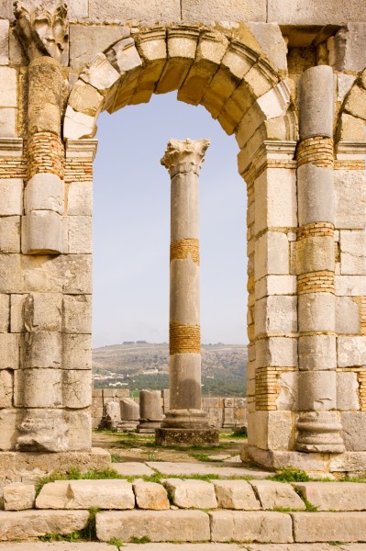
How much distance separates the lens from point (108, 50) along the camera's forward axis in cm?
948

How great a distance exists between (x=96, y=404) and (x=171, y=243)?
9.35 m

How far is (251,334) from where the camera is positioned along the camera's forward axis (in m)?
10.3

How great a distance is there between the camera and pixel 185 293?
15.7m

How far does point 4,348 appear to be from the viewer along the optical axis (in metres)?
8.74

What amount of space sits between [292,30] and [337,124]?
1429 mm

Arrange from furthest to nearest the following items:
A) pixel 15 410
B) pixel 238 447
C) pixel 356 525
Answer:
pixel 238 447 → pixel 15 410 → pixel 356 525

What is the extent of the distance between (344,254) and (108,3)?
177 inches

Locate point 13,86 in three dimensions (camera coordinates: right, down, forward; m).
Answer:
(-2.14, -2.38, 9.31)

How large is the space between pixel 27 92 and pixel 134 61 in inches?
56.6

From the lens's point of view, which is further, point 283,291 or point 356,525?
point 283,291

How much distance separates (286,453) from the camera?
29.4 ft

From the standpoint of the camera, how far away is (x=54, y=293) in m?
8.85

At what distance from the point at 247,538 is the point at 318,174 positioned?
4.66 metres

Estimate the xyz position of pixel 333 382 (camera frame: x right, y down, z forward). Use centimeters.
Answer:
(187, 133, 915)

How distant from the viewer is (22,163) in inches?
361

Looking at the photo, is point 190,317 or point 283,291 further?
point 190,317

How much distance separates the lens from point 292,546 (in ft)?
23.0

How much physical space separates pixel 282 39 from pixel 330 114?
4.04 feet

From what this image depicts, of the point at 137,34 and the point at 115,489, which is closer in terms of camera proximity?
the point at 115,489

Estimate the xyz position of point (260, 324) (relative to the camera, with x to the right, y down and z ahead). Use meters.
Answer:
(1.01, 0.64, 9.57)

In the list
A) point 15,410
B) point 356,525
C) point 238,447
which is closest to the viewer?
point 356,525

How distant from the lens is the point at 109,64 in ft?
31.1
